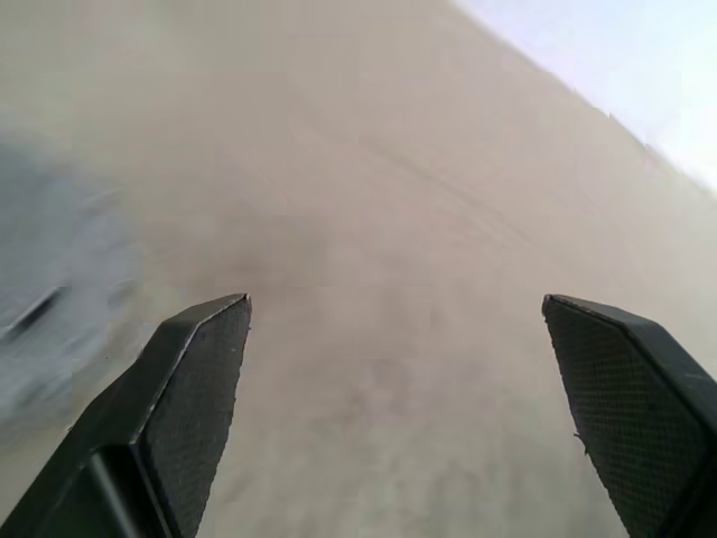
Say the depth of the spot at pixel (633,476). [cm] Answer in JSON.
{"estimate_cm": 7.0}

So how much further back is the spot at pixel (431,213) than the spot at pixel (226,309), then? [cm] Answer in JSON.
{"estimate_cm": 22.9}

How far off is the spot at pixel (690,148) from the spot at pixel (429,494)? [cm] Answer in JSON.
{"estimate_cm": 75.7}

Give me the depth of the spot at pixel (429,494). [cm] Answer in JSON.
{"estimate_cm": 19.5}

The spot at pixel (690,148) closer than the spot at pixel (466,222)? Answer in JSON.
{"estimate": false}

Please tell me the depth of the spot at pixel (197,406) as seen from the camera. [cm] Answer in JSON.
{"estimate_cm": 7.2}

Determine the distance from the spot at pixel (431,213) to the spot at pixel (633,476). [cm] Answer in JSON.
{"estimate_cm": 26.0}

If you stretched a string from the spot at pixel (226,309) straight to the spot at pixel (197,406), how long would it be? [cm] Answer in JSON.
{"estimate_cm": 2.3}

